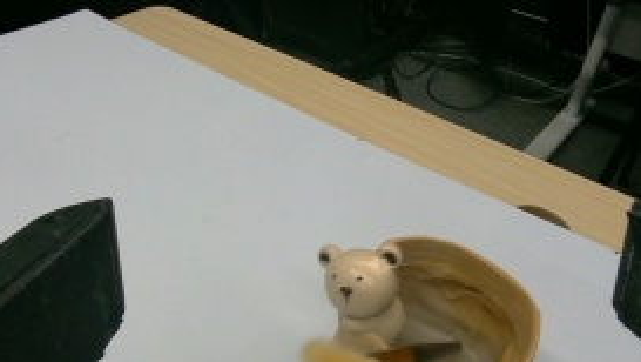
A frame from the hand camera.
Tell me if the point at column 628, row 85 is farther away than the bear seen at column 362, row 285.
Yep.
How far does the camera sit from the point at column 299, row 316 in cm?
About 28.7 cm.
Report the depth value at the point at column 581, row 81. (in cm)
About 150.5 cm.
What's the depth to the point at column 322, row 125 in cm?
About 43.2 cm.
